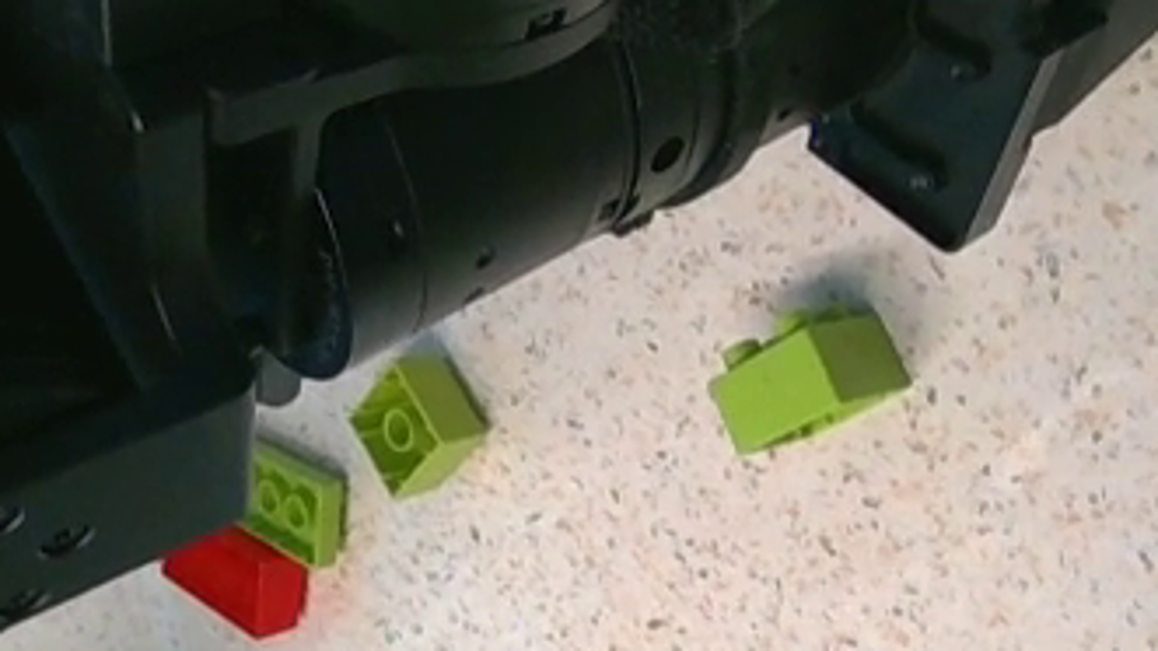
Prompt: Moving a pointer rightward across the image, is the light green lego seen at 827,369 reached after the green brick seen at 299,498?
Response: Yes

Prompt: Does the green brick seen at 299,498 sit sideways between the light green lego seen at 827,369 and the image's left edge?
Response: Yes

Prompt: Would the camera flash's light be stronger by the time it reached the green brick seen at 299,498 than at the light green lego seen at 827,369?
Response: No

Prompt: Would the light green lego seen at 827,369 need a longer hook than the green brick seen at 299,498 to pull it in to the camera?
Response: No

